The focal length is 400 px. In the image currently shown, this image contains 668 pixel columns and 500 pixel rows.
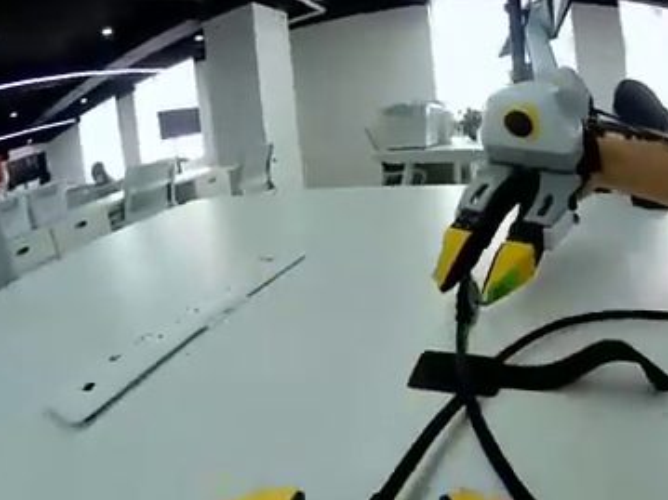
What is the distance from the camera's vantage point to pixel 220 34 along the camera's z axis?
3.828 metres

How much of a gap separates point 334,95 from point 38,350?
5.230m

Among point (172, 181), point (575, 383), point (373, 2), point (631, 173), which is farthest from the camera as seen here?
point (373, 2)

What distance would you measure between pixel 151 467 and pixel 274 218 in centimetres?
50.8

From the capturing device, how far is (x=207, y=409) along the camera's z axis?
0.185 meters

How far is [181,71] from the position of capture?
18.104ft

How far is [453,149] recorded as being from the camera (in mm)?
2019

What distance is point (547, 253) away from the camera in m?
0.340

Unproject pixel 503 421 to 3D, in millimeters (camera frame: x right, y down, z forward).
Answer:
(73, 73, 148)

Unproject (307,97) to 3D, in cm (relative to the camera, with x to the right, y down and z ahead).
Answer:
(-38.5, -213.0, 518.7)

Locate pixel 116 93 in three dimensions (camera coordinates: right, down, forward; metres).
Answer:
(-3.823, -2.855, 5.767)

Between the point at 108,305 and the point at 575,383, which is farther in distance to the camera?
the point at 108,305

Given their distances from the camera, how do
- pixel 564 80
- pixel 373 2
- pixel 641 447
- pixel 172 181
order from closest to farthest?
pixel 641 447 < pixel 564 80 < pixel 172 181 < pixel 373 2

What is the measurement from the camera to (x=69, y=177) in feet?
20.773

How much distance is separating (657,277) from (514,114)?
0.629ft

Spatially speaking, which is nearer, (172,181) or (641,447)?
(641,447)

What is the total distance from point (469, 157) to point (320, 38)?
12.672ft

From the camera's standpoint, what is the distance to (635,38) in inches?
121.07

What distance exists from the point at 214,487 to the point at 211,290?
23.5cm

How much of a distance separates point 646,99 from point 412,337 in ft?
5.342

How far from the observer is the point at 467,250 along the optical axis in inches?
10.39

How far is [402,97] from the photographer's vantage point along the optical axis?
463.8 centimetres

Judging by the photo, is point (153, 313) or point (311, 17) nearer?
point (153, 313)
